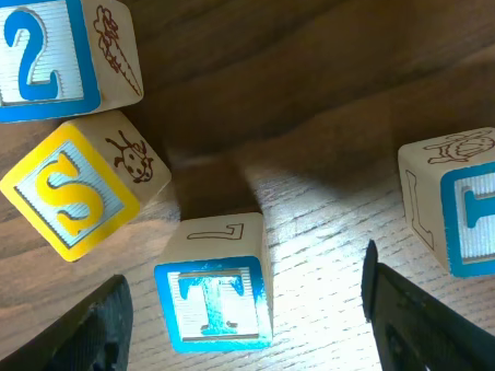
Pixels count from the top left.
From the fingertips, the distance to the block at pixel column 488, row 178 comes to 69 mm.
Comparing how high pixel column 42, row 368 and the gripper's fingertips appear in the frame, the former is lower.
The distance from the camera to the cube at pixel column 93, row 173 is 93 mm.
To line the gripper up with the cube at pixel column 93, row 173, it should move 39 mm left and 32 mm up.
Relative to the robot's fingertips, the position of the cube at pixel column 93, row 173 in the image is higher.
